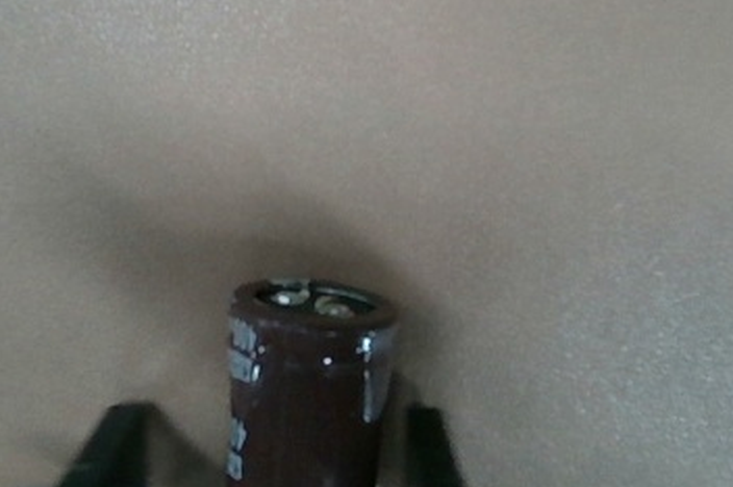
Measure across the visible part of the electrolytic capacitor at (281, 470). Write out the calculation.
Real size ≈ 2.6 cm
Edge pixels: (225, 466), (378, 479)
Apparent size = √((378 − 225)² + (479 − 466)²) = 154 px
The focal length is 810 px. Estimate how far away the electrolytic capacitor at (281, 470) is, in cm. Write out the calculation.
Distance = focal length × real size / apparent size = 810 × 2.6 / 154 = 13.7 cm
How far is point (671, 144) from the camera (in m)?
0.153
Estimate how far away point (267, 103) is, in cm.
15.2
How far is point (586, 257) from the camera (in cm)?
15.5
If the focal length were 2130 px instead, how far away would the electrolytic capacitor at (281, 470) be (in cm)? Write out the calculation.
Distance = focal length × real size / apparent size = 2130 × 2.6 / 154 = 36.0 cm
